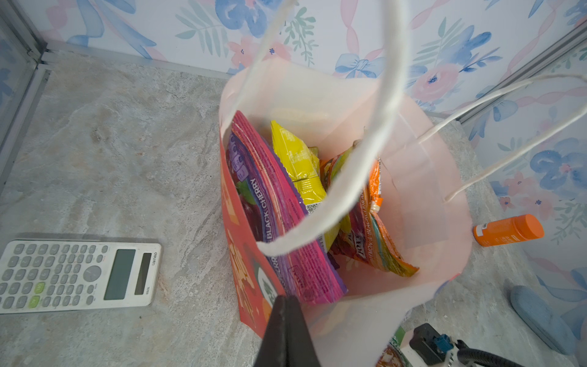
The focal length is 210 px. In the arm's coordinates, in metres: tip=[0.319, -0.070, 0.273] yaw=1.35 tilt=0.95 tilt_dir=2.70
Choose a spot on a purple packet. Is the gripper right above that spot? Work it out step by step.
Purple packet: at (279, 222)
Spot straight below the gripper: (258, 302)
Error right in the picture ≈ 0.002 m
Error up in the picture ≈ 0.043 m
Picture right, in the arm's axes = (cos(yaw), sin(yaw)) = (cos(1.35), sin(1.35)) = (0.219, 0.976)
Picture up, in the arm's axes = (-sin(yaw), cos(yaw)) = (-0.976, 0.219)
Move = error right × picture right + error up × picture up = 0.002 × (0.219, 0.976) + 0.043 × (-0.976, 0.219) = (-0.042, 0.011) m
New position = tip + move = (0.319, -0.070) + (-0.042, 0.011) = (0.277, -0.059) m
Length of the move = √((-0.042)² + 0.011²) = 0.043 m
Lined up (within 0.02 m)? 0.043 ≥ 0.02, so no
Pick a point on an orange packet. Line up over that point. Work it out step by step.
Orange packet: at (373, 235)
Spot straight below the gripper: (258, 302)
Error right in the picture ≈ 0.103 m
Error up in the picture ≈ 0.051 m
Picture right, in the arm's axes = (cos(yaw), sin(yaw)) = (cos(1.35), sin(1.35)) = (0.219, 0.976)
Picture up, in the arm's axes = (-sin(yaw), cos(yaw)) = (-0.976, 0.219)
Move = error right × picture right + error up × picture up = 0.103 × (0.219, 0.976) + 0.051 × (-0.976, 0.219) = (-0.027, 0.112) m
New position = tip + move = (0.319, -0.070) + (-0.027, 0.112) = (0.292, 0.042) m
Length of the move = √((-0.027)² + 0.112²) = 0.115 m
Lined up before the move (within 0.02 m)? 0.115 ≥ 0.02, so no
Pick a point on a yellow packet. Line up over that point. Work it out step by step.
Yellow packet: at (295, 159)
Spot straight below the gripper: (258, 302)
Error right in the picture ≈ 0.020 m
Error up in the picture ≈ 0.102 m
Picture right, in the arm's axes = (cos(yaw), sin(yaw)) = (cos(1.35), sin(1.35)) = (0.219, 0.976)
Picture up, in the arm's axes = (-sin(yaw), cos(yaw)) = (-0.976, 0.219)
Move = error right × picture right + error up × picture up = 0.020 × (0.219, 0.976) + 0.102 × (-0.976, 0.219) = (-0.095, 0.042) m
New position = tip + move = (0.319, -0.070) + (-0.095, 0.042) = (0.224, -0.028) m
Length of the move = √((-0.095)² + 0.042²) = 0.104 m
Lined up before the move (within 0.02 m)? 0.104 ≥ 0.02, so no
